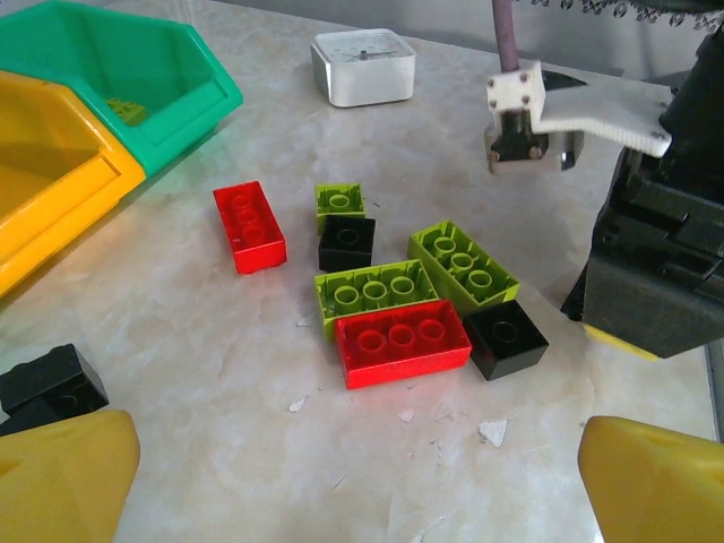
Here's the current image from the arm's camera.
the point at 497,347 camera distance	223 millimetres
the point at 606,269 camera distance	182 millimetres
the point at 708,147 camera distance	157 millimetres
the point at 672,381 camera distance	235 millimetres
the point at 432,487 camera distance	198 millimetres
the point at 332,19 camera distance	645 millimetres
